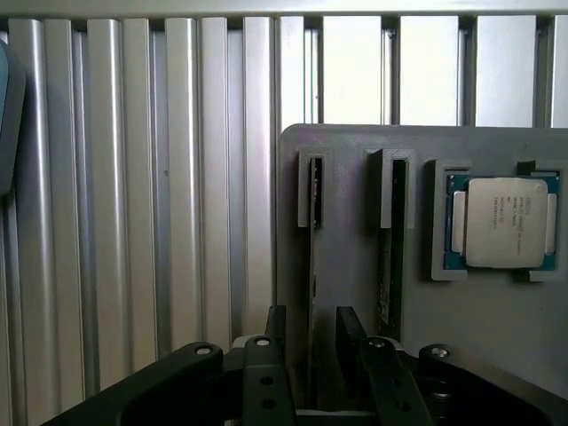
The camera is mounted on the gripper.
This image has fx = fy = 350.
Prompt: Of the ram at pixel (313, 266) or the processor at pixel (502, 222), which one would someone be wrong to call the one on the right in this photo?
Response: the ram

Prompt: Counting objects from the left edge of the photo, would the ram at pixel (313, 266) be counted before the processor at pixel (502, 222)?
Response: yes

